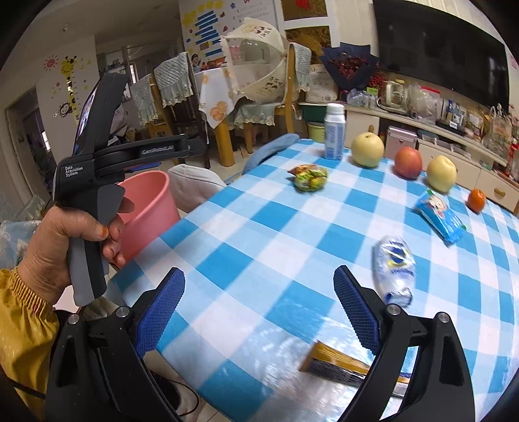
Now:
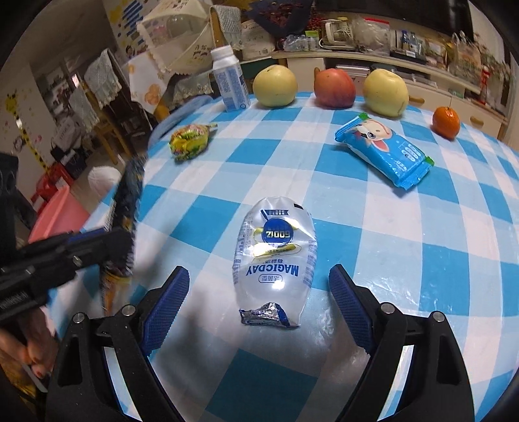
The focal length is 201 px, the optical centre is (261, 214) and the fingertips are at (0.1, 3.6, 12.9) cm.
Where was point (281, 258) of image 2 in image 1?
[404, 268]
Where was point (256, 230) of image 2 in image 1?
[388, 252]
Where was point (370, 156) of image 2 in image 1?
[434, 220]
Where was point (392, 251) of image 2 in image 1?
[445, 275]
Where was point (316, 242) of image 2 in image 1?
[415, 264]
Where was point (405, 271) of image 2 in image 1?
[451, 287]
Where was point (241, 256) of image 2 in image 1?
[382, 265]
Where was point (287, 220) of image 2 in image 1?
[402, 249]
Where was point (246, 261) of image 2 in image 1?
[386, 268]
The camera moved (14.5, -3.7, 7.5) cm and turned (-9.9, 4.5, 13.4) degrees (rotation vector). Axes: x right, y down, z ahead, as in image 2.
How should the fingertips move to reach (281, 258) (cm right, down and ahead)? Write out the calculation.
Match in image 1: (404, 268)
Lens distortion: too large to triangulate
Estimated depth ~ 12.6 cm
Right of the camera = (x - centre x) * depth / focal length = (281 - 261) * 12.6 / 201 = 1.3 cm
Down from the camera = (y - centre y) * depth / focal length = (258 - 214) * 12.6 / 201 = 2.8 cm
Offset = (right, down, depth) - fingertips = (1.3, 2.8, 12.6) - (0.1, 3.6, 12.9) = (1.2, -0.8, -0.3) cm
If I closed now, would that point be between the fingertips? yes
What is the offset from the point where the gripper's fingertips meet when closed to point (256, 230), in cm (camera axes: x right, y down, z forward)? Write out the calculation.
Match in image 1: (388, 252)
Lens distortion: too large to triangulate
Estimated depth ~ 14.5 cm
Right of the camera = (x - centre x) * depth / focal length = (256 - 261) * 14.5 / 201 = -0.4 cm
Down from the camera = (y - centre y) * depth / focal length = (230 - 214) * 14.5 / 201 = 1.2 cm
Offset = (right, down, depth) - fingertips = (-0.4, 1.2, 14.5) - (0.1, 3.6, 12.9) = (-0.5, -2.4, 1.6) cm
If I closed now, would that point be between the fingertips? no
